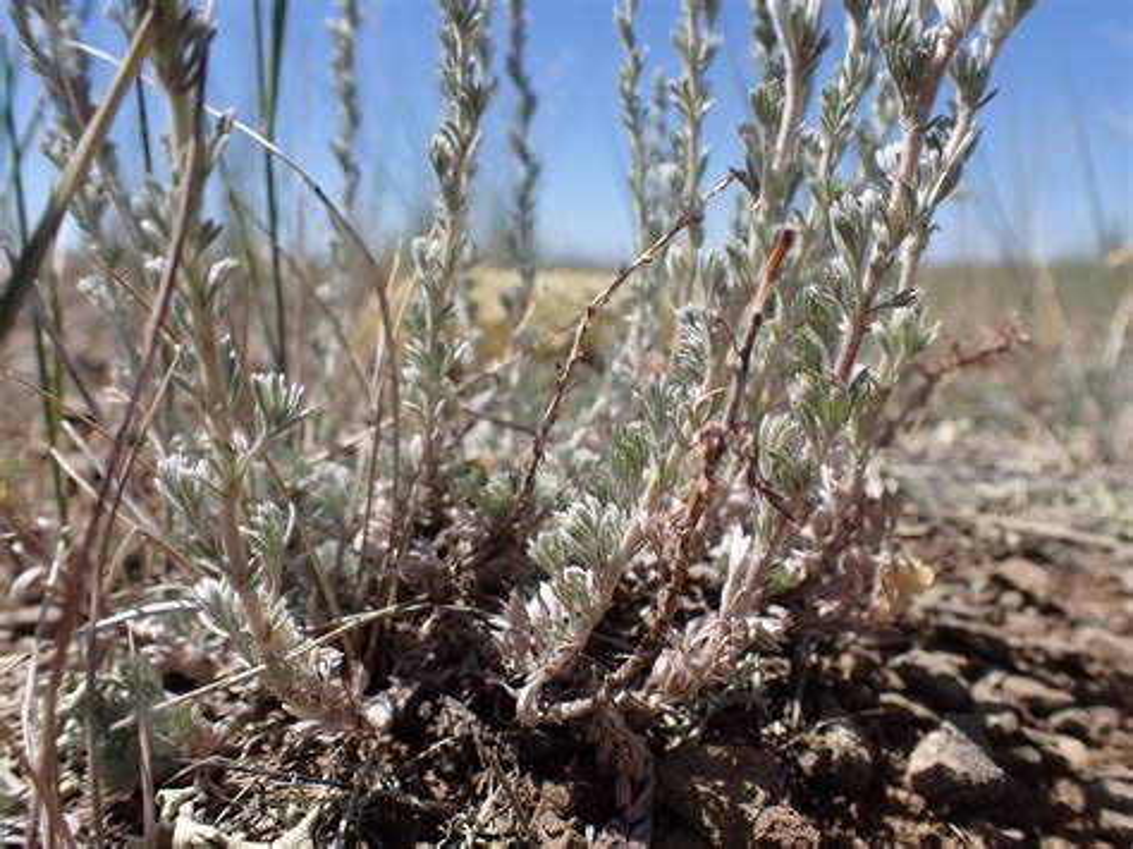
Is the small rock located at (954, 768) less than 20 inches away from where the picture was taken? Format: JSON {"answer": true}
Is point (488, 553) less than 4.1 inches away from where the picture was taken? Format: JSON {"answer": false}
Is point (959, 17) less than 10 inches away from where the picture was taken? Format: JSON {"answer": true}
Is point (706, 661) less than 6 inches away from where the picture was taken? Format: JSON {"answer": false}
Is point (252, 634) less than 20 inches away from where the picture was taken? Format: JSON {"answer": true}
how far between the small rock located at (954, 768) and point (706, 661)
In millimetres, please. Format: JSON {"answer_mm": 52}
